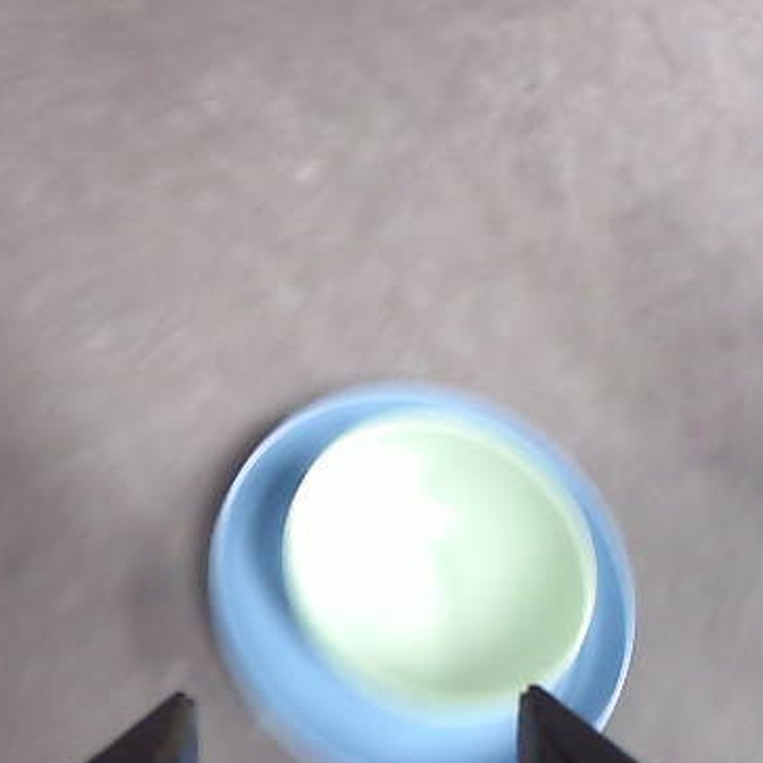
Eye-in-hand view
Input: How must the blue plate at (402, 759) translate in the camera frame (left/right, up/down, forward/back) to arrive where the green bowl at (440, 562) is?
(A) 0.021 meters left, 0.082 meters up, 0.048 meters forward (B) 0.021 meters right, 0.082 meters down, 0.048 meters forward (C) 0.021 meters left, 0.082 meters down, 0.048 meters forward (D) 0.021 meters right, 0.082 meters up, 0.048 meters forward
Output: D
Input: Would a 0.3 meters gap between the fingers be too small for the green bowl at (440, 562)?
(A) Yes (B) No
Output: B
